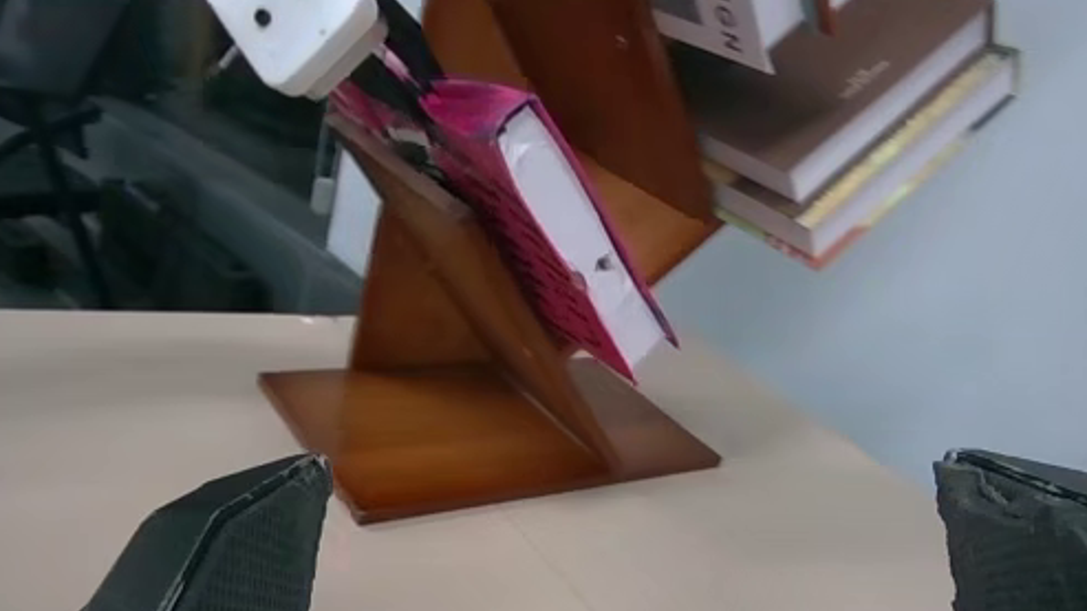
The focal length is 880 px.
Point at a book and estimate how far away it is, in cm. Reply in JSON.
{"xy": [790, 129], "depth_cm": 45.3}
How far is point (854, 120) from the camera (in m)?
0.439
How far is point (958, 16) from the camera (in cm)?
44.4
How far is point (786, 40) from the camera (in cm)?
48.6
